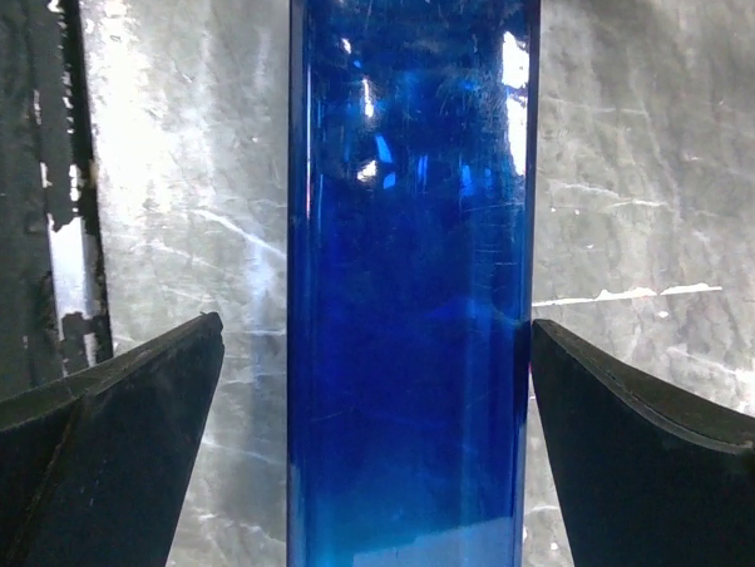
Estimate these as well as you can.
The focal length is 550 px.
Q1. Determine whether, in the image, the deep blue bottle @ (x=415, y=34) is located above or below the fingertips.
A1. above

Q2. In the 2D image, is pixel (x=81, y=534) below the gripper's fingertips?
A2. yes

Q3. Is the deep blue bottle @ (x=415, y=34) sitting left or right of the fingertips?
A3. right

